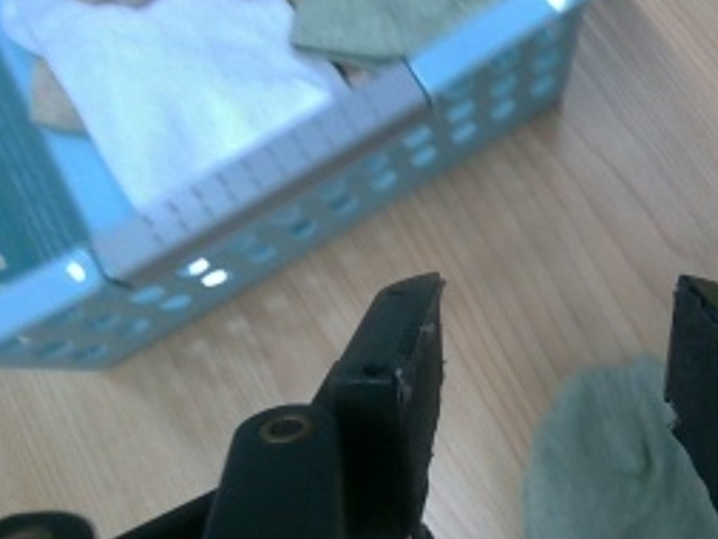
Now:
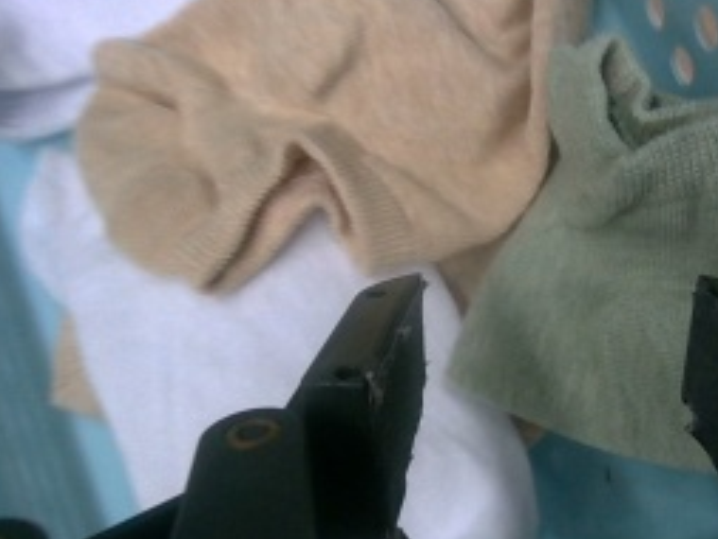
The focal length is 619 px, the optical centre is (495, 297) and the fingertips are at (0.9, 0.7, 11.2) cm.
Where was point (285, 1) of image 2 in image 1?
out of view
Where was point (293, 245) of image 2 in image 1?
out of view
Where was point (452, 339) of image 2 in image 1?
[288, 22]
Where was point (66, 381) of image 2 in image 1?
[41, 107]
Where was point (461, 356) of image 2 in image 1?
[296, 26]
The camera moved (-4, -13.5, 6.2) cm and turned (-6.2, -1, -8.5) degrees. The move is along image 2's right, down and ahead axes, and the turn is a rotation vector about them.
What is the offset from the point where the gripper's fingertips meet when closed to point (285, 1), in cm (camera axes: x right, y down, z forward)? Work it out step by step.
Match in image 1: out of view, so can't triangulate
Depth ≈ 13.8 cm
Right of the camera = (x - centre x) × depth / focal length = (285 - 495) × 13.8 / 619 = -4.7 cm
Down from the camera = (y - centre y) × depth / focal length = (1 - 297) × 13.8 / 619 = -6.6 cm
Offset = (right, down, depth) - fingertips = (-4.7, -6.6, 13.8) - (0.9, 0.7, 11.2) = (-5.6, -7.3, 2.6) cm
Between the fingers? no
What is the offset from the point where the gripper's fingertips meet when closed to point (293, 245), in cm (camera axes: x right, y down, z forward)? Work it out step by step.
Match in image 1: out of view, so can't triangulate
Depth ≈ 13.7 cm
Right of the camera = (x - centre x) × depth / focal length = (293 - 495) × 13.7 / 619 = -4.5 cm
Down from the camera = (y - centre y) × depth / focal length = (245 - 297) × 13.7 / 619 = -1.2 cm
Offset = (right, down, depth) - fingertips = (-4.5, -1.2, 13.7) - (0.9, 0.7, 11.2) = (-5.4, -1.9, 2.5) cm
Between the fingers? no
